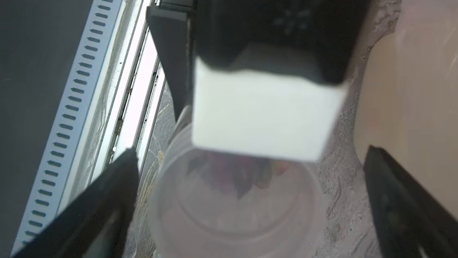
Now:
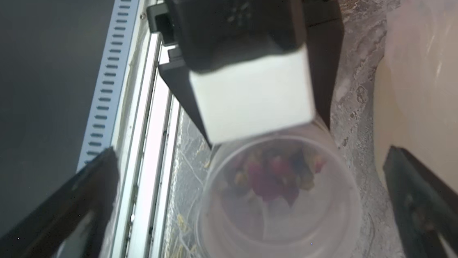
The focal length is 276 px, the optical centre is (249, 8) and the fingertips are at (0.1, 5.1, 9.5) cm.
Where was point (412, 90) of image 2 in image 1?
[418, 77]
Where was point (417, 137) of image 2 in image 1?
[411, 121]
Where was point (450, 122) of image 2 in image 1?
[455, 113]
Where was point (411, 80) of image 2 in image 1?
[419, 67]
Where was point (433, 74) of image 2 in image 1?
[446, 66]
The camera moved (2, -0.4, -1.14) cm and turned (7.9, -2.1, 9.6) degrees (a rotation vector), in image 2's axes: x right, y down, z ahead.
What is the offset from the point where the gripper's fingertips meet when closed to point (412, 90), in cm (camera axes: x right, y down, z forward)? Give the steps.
In image 1: (418, 77)
Lens distortion: small
With the camera's turn undone = (418, 77) rotated by (-7.9, 2.1, -9.6) degrees = (452, 89)
Disparity in x = 452 - 412 = 40 px
Pixels from centre = 452 - 249 = 203 px
Depth = (focal length * move right - pixels from centre * move ahead) / disparity = (276 * 2 - 203 * (-1.14)) / 40 = (552 - (-231.42)) / 40 = 783.42 / 40 = 19.6 cm
Right of the camera ≈ 11.6 cm
Down from the camera ≈ 5.4 cm
From the fingertips = (right, down, depth) - fingertips = (11.6, 5.4, 19.6) - (0.1, 5.1, 9.5) = (11.5, 0.3, 10.1) cm
Would the fingertips close on that exact spot? no
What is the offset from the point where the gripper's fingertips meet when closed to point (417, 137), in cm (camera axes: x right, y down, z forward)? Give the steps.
In image 1: (411, 121)
Lens distortion: small
With the camera's turn undone = (411, 121) rotated by (-7.9, 2.1, -9.6) degrees = (457, 139)
Disparity in x = 457 - 417 = 40 px
Pixels from centre = 457 - 249 = 208 px
Depth = (focal length * move right - pixels from centre * move ahead) / disparity = (276 * 2 - 208 * (-1.14)) / 40 = (552 - (-237.12)) / 40 = 789.12 / 40 = 19.7 cm
Right of the camera ≈ 12.0 cm
Down from the camera ≈ 8.6 cm
From the fingertips = (right, down, depth) - fingertips = (12.0, 8.6, 19.7) - (0.1, 5.1, 9.5) = (11.9, 3.5, 10.2) cm
Would the fingertips close on that exact spot? no
